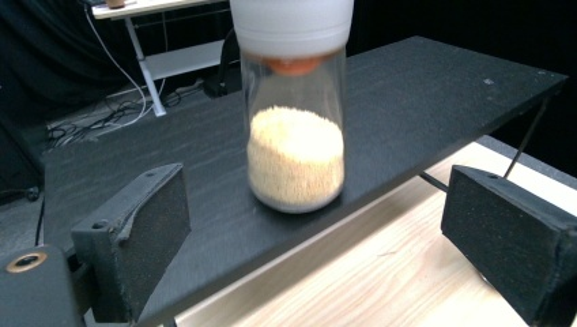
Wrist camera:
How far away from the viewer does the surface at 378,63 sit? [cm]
40.7 centimeters
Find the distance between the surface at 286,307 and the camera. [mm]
319 millimeters
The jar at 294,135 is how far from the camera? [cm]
17.6 centimeters
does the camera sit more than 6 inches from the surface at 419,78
yes
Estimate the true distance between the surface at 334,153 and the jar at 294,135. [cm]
3.0 centimeters
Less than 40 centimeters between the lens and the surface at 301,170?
yes
